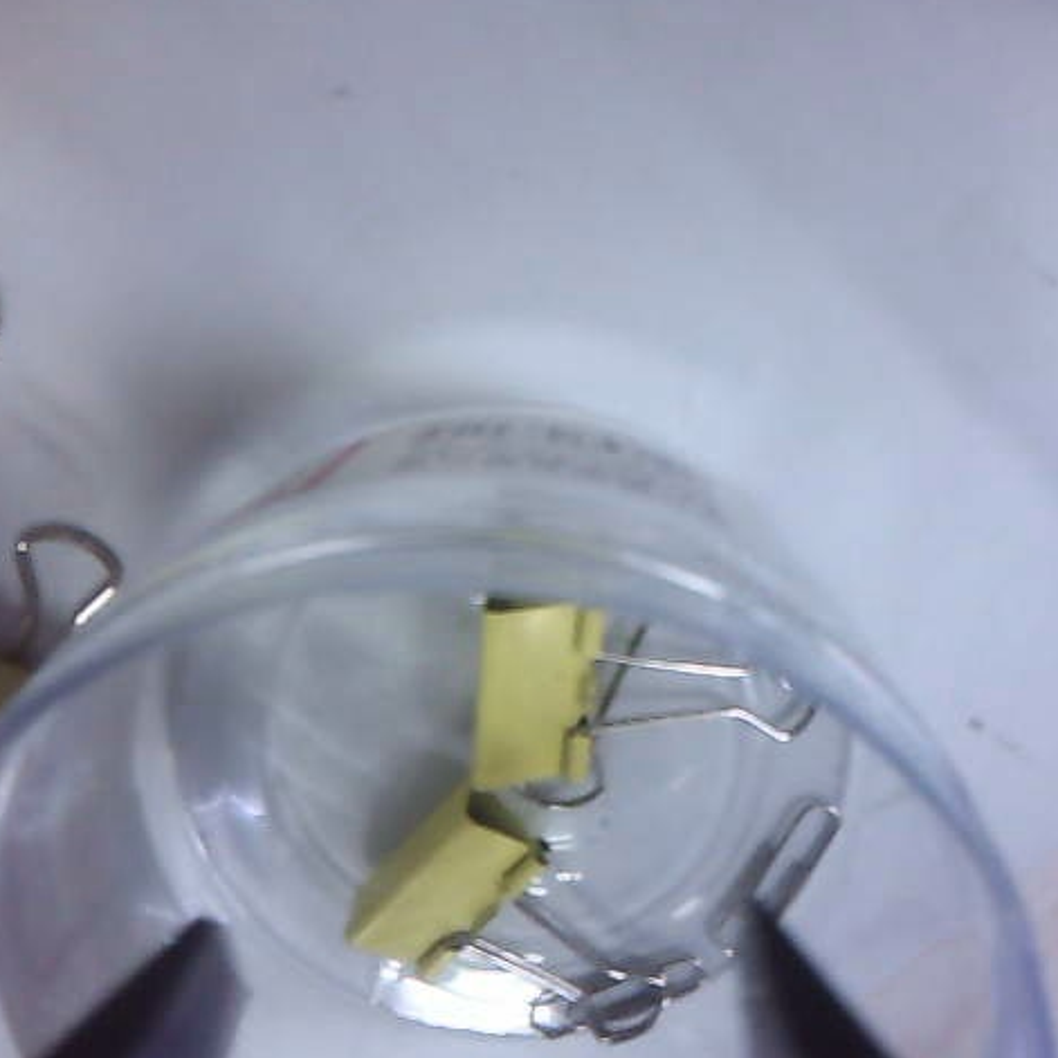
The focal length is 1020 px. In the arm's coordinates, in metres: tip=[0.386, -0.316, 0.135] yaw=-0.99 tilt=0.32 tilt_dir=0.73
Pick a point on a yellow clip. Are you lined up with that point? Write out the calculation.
Yellow clip: pixel (542, 648)
Going straight down, the gripper lands at: (525, 752)
Error right in the picture ≈ 0.002 m
Error up in the picture ≈ 0.014 m
Picture right, in the arm's axes = (cos(yaw), sin(yaw)) = (cos(-0.99), sin(-0.99)) = (0.549, -0.836)
Picture up, in the arm's axes = (-sin(yaw), cos(yaw)) = (0.836, 0.549)
Move = error right · picture right + error up · picture up = 0.002 · (0.549, -0.836) + 0.014 · (0.836, 0.549) = (0.013, 0.006) m
Goal = tip + move = (0.386, -0.316) + (0.013, 0.006) = (0.399, -0.310) m
Distance to move = √(0.013² + 0.006²) = 0.014 m
Lined up (within 0.02 m)? 0.014 < 0.02, so yes
